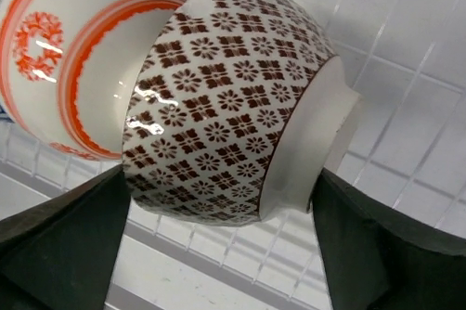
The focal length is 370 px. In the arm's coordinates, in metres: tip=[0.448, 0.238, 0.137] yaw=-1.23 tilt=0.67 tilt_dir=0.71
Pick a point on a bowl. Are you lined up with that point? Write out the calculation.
Bowl: at (77, 23)
Where the gripper would land if lowered straight down: (219, 174)
Offset right in the image: about -0.052 m
Offset up in the image: about 0.059 m
Image right, in the arm's axes = (cos(yaw), sin(yaw)) = (cos(-1.23), sin(-1.23)) = (0.334, -0.942)
Image up, in the arm's axes = (-sin(yaw), cos(yaw)) = (0.942, 0.334)
Move = offset right * image right + offset up * image up = -0.052 * (0.334, -0.942) + 0.059 * (0.942, 0.334) = (0.038, 0.069) m
New position = tip + move = (0.448, 0.238) + (0.038, 0.069) = (0.486, 0.307) m
Length of the move = sqrt(0.038^2 + 0.069^2) = 0.079 m
Lined up (within 0.02 m)? 0.079 >= 0.02, so no
